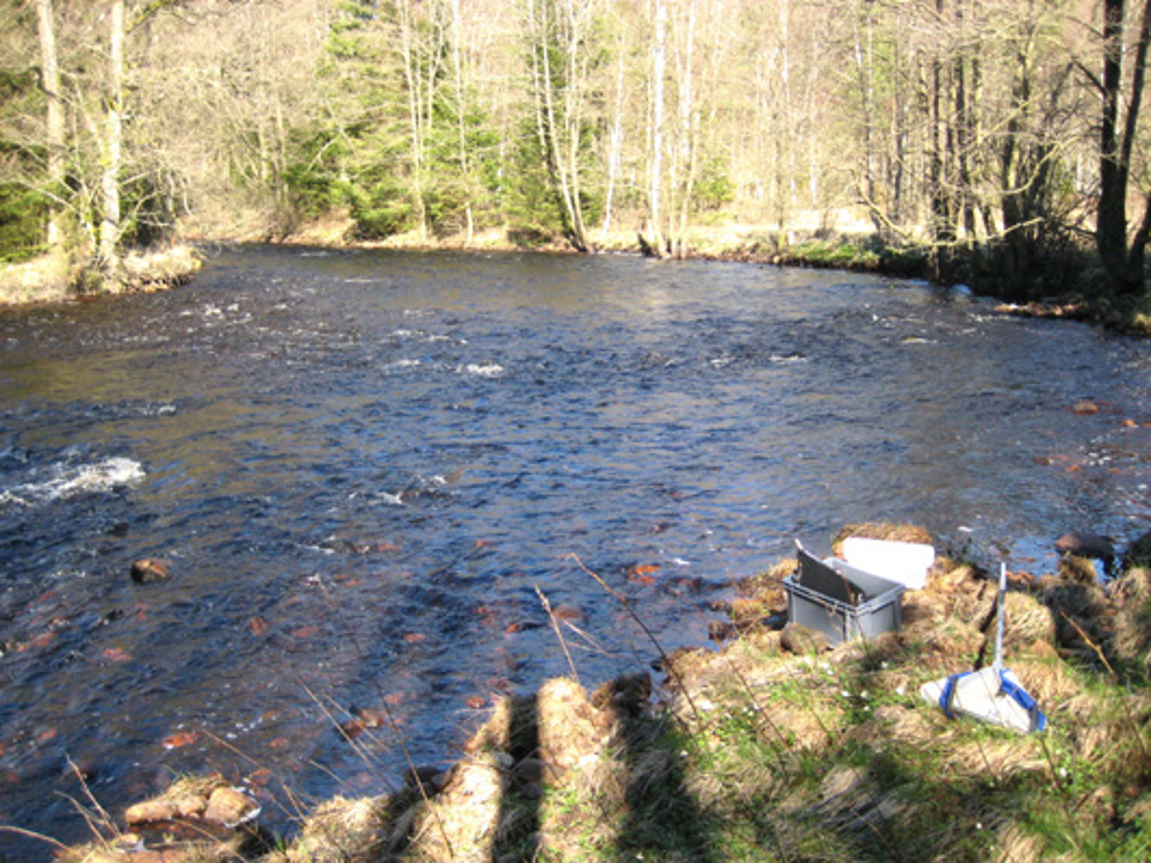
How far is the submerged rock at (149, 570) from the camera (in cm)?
714.5
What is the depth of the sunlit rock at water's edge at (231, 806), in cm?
456.6
